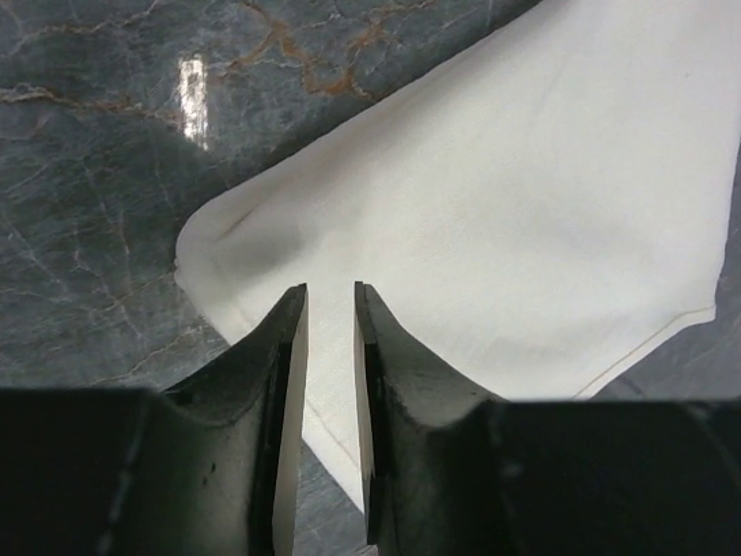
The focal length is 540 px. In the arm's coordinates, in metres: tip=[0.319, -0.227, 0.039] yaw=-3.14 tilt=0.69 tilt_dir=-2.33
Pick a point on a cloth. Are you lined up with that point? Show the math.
Cloth: at (528, 201)
Spot straight below the gripper: (292, 265)
Offset right in the picture: about 0.102 m
Offset up in the picture: about 0.004 m
Picture right, in the arm's axes = (cos(yaw), sin(yaw)) = (cos(-3.14), sin(-3.14)) = (-1.000, -0.002)
Picture up, in the arm's axes = (-sin(yaw), cos(yaw)) = (0.002, -1.000)
Move = offset right * picture right + offset up * picture up = 0.102 * (-1.000, -0.002) + 0.004 * (0.002, -1.000) = (-0.102, -0.004) m
Goal = tip + move = (0.319, -0.227) + (-0.102, -0.004) = (0.217, -0.231) m
Length of the move = sqrt((-0.102)^2 + (-0.004)^2) = 0.102 m
Lined up (within 0.02 m)? 0.102 >= 0.02, so no
